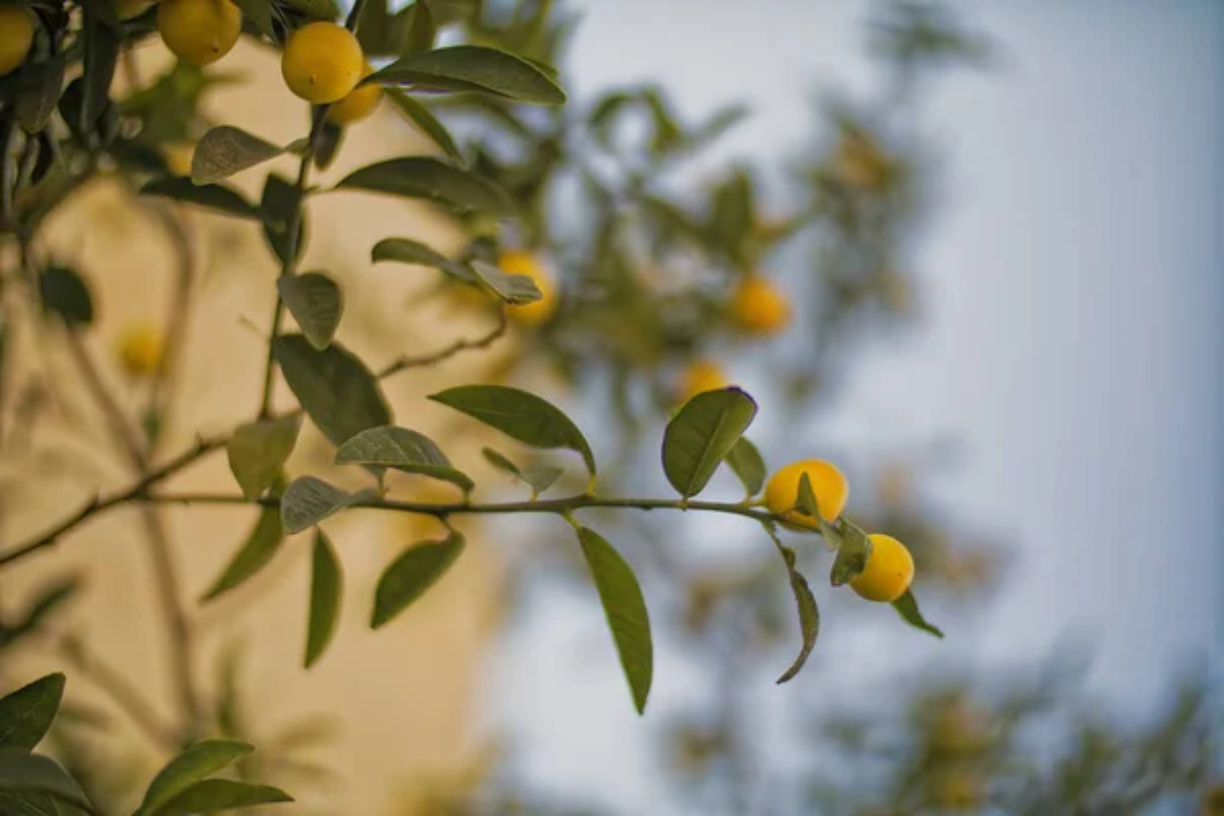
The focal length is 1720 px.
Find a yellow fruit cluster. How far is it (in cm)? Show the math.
Pixel: (831, 506)
Edges: (782, 468), (908, 588)
Size in the image = sqrt((908 - 782)^2 + (588 - 468)^2) = 174 px
Real size ≈ 5.9 cm
Depth = focal length * real size / size in the image = 1720 * 5.9 / 174 = 58.3 cm
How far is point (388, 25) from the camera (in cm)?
63.4
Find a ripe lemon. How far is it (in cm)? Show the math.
Pixel: (821, 488)
Edges: (766, 498), (849, 486)
Size in the image = sqrt((849 - 766)^2 + (498 - 486)^2) = 84 px
Real size ≈ 2.9 cm
Depth = focal length * real size / size in the image = 1720 * 2.9 / 84 = 59.4 cm
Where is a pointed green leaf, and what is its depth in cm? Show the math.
Pixel: (472, 74)
Edges: (370, 76), (559, 86)
Size in the image = sqrt((559 - 370)^2 + (86 - 76)^2) = 189 px
Real size ≈ 6.2 cm
Depth = focal length * real size / size in the image = 1720 * 6.2 / 189 = 56.4 cm
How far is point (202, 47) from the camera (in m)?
0.573
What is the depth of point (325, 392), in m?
0.625
